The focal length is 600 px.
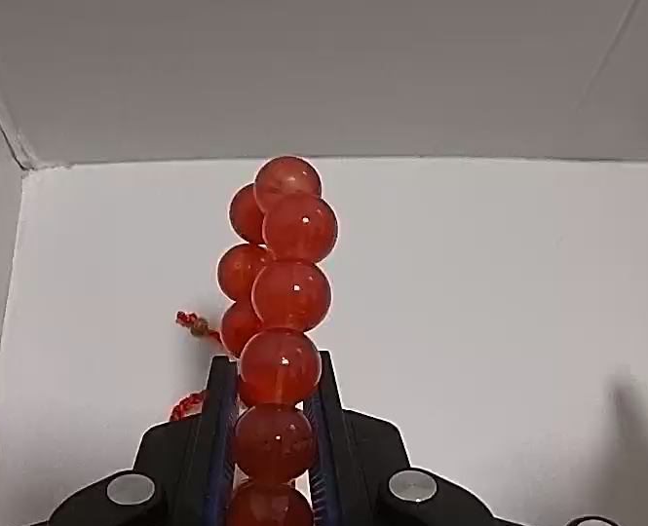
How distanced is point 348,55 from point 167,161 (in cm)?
8.9

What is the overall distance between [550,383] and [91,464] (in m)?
0.171

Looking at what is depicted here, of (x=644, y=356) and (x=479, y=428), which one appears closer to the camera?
(x=479, y=428)

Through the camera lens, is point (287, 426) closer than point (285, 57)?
Yes

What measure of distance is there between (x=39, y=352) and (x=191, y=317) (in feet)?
0.190

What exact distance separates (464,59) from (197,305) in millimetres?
133

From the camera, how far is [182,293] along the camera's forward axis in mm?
216

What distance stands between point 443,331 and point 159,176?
12.8cm

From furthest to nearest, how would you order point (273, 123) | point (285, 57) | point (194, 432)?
point (273, 123)
point (285, 57)
point (194, 432)

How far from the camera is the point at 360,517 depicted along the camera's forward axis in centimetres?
7.4

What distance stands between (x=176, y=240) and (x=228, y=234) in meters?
0.020

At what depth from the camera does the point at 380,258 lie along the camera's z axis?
234mm

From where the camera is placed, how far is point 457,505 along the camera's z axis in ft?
0.243

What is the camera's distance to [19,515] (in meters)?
0.172

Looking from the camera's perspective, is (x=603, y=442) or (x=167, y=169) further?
(x=167, y=169)

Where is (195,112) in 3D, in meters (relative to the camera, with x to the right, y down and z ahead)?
(-0.048, -0.056, 0.215)

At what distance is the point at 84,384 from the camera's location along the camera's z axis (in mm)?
196

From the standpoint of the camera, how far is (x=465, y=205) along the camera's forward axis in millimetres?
250

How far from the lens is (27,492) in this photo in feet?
0.577

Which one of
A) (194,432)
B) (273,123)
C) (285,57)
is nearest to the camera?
(194,432)

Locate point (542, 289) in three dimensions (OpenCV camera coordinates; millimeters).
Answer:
(91, 12, 237)

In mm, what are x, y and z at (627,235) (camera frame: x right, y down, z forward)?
(143, -11, 256)

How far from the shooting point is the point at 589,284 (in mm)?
241
